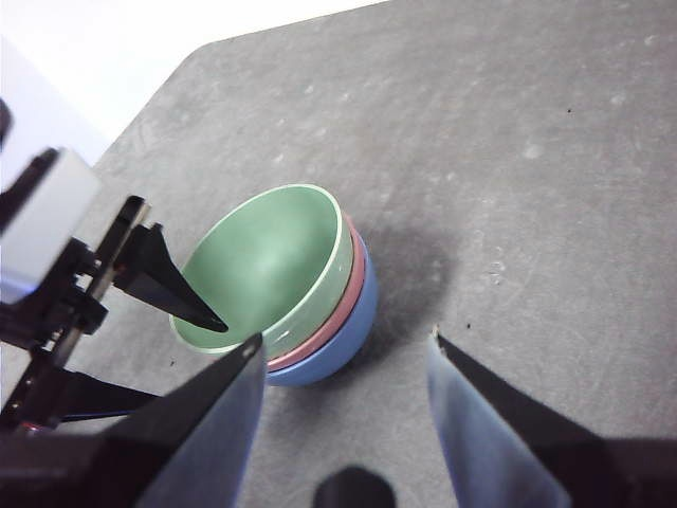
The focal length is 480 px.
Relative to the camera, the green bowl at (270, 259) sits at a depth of 42 cm.
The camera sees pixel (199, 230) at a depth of 59 cm.
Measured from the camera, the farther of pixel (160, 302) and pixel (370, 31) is pixel (370, 31).
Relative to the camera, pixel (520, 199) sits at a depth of 41 cm.
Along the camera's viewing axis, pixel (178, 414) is 8 cm out.
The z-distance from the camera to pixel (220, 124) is 74 cm.
